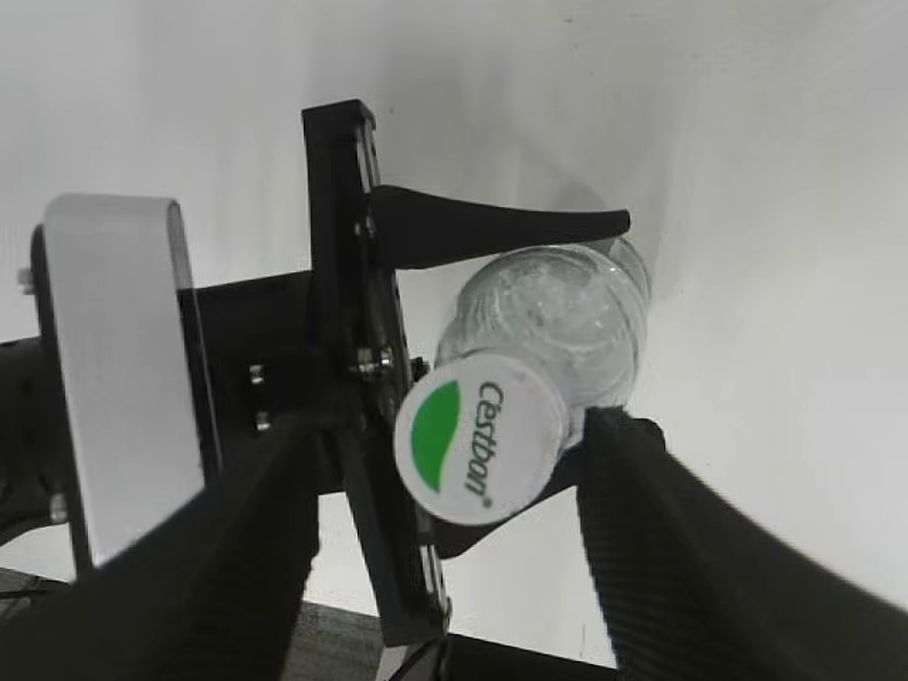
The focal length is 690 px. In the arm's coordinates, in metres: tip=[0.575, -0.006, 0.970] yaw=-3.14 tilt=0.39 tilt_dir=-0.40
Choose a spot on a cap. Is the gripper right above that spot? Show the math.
Cap: pixel (475, 441)
Going straight down, the gripper lands at: (478, 423)
Offset right in the image ≈ 0.000 m
Offset up in the image ≈ -0.003 m
Image right, in the arm's axes = (cos(yaw), sin(yaw)) = (cos(-3.14), sin(-3.14)) = (-1.000, -0.002)
Image up, in the arm's axes = (-sin(yaw), cos(yaw)) = (0.002, -1.000)
Move = offset right × image right + offset up × image up = 0.000 × (-1.000, -0.002) + (-0.003) × (0.002, -1.000) = (0.000, 0.003) m
Goal = tip + move = (0.575, -0.006) + (0.000, 0.003) = (0.575, -0.003) m
Length of the move = √(0.000² + 0.003²) = 0.003 m
Lined up (within 0.02 m)? 0.003 < 0.02, so yes
